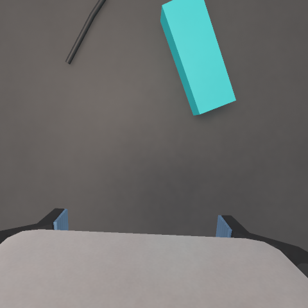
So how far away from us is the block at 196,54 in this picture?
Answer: It's roughly 21.9 cm from the lens.
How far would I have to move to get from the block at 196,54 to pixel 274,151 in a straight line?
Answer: Close to 15.9 cm.
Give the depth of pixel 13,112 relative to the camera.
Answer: Around 25.4 cm.
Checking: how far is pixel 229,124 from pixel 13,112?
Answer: It comes to 28.7 cm.
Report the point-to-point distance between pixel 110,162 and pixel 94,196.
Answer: About 5.5 cm apart.
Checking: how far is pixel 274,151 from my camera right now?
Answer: Close to 27.1 cm.
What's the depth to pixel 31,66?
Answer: The depth is 24.6 cm.
